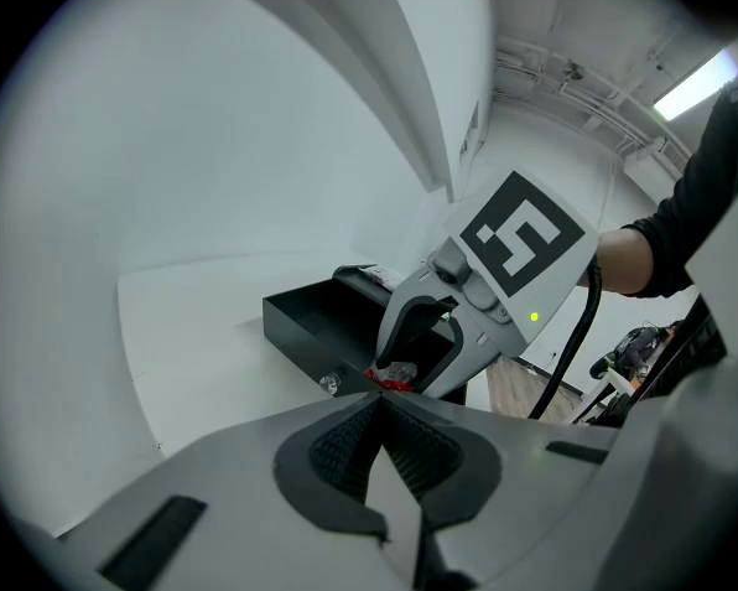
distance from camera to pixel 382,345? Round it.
7 inches

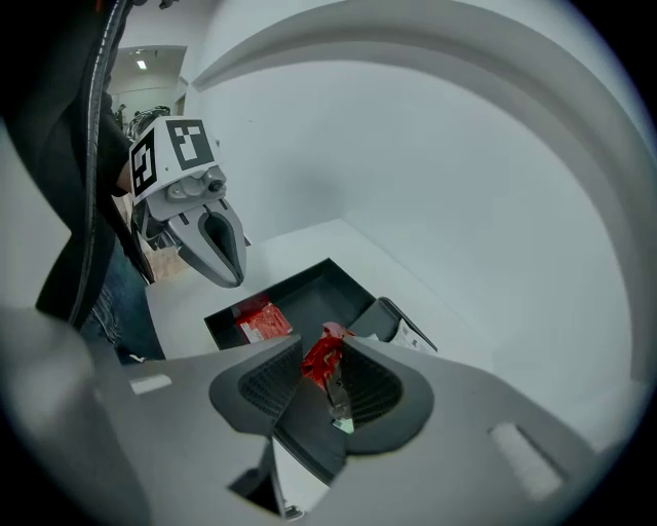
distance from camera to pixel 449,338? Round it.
13 inches

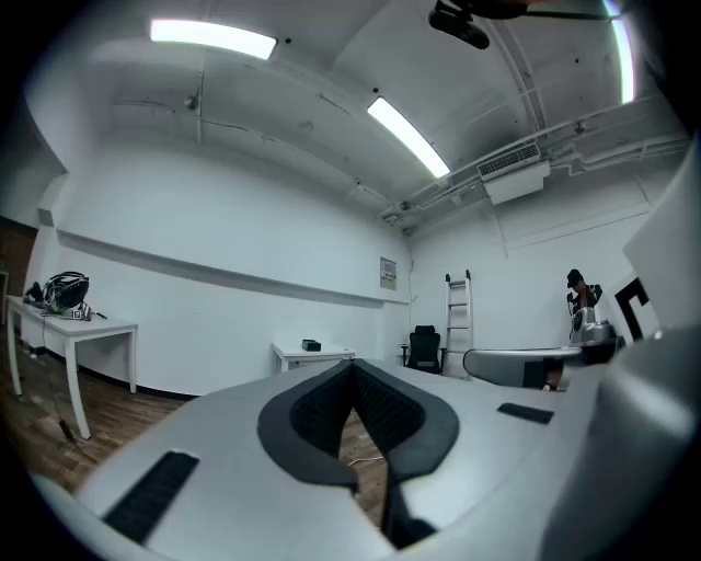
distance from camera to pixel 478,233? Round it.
96 inches

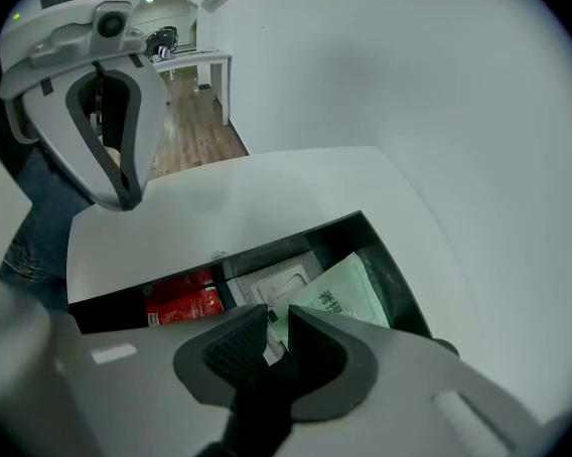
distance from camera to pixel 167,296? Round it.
4 inches

